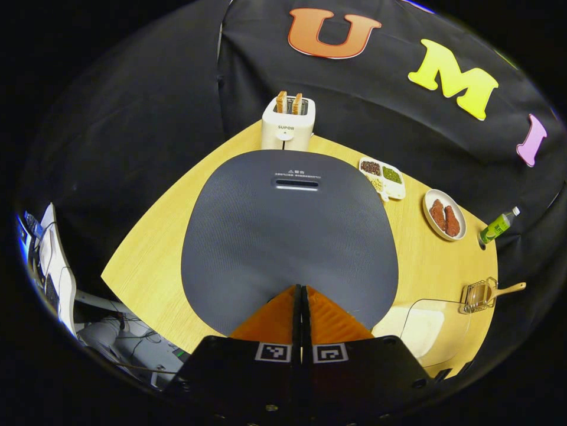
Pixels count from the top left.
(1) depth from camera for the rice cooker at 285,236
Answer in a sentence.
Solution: The rice cooker at 285,236 has a depth from the camera of 6.3 in.
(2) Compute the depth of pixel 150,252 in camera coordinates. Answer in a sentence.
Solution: The range from the camera to pixel 150,252 is 11.9 in.
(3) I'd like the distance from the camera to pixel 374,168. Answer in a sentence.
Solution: Along the camera's viewing axis, pixel 374,168 is 19.3 in out.
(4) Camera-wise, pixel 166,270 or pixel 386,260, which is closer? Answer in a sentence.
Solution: Between pixel 386,260 and pixel 166,270, the nearer to the camera turns out to be pixel 386,260.
